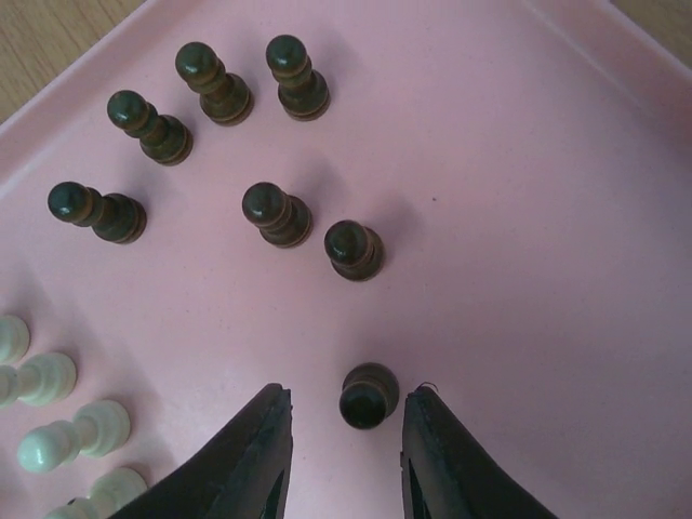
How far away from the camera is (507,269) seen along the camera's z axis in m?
0.119

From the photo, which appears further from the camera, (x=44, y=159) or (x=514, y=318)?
(x=44, y=159)

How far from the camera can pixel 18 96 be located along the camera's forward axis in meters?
0.155

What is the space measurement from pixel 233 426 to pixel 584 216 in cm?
10.6

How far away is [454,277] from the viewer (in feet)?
0.397

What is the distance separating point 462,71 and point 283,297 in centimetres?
8.8

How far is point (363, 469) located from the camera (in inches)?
4.62

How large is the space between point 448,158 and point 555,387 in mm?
71

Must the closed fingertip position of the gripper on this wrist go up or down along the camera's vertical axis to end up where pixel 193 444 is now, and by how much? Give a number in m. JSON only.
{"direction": "down", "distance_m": 0.022}

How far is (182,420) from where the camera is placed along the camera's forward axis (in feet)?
0.416

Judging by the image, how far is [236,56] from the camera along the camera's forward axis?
0.460ft

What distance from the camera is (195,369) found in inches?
5.05

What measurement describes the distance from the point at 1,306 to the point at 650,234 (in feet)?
0.662

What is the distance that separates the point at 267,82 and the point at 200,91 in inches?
1.01

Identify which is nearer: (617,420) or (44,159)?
(617,420)

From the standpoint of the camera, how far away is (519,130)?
0.124 metres

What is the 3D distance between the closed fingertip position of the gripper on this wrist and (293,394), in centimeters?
3.3

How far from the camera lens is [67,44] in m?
0.155

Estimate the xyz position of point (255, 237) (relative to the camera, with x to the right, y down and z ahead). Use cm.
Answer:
(-2.8, -0.7, 13.1)

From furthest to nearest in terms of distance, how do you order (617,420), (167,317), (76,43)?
(76,43), (167,317), (617,420)

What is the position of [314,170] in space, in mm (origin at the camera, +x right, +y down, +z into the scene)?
(-10, -27, 131)

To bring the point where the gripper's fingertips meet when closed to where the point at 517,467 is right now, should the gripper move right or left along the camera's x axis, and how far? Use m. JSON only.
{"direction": "right", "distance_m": 0.044}

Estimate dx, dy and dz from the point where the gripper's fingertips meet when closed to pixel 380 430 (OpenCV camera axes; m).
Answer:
(0.008, 0.014, 0.023)

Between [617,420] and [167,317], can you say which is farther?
[167,317]

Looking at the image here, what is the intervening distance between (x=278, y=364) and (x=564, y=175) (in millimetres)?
99

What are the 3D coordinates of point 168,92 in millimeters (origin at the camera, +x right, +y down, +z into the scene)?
(-60, -56, 142)

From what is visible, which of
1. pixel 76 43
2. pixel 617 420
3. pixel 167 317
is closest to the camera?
pixel 617 420
